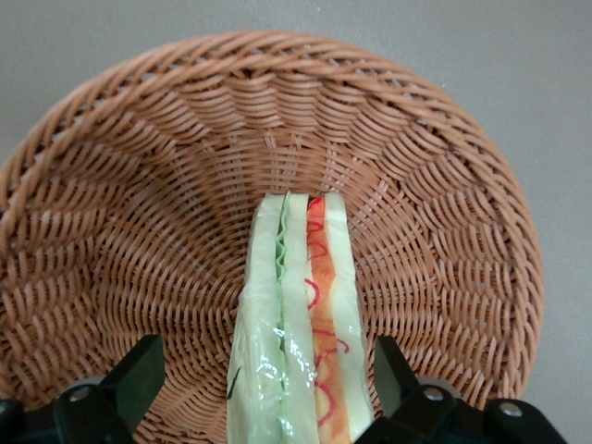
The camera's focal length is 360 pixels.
the basket at (x=139, y=232) lateral offset (centimetres): left: 8.2
the sandwich at (x=301, y=324) lateral offset (centimetres): right: 1.3
the basket at (x=139, y=232) distance along gripper axis (centimetres): 5.7
